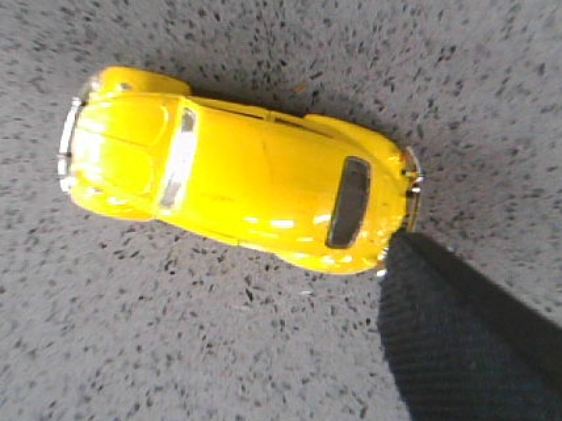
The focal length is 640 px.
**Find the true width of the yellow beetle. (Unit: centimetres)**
4.0 centimetres

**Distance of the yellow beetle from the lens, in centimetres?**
17.5 centimetres

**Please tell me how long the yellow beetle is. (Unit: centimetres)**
10.8 centimetres

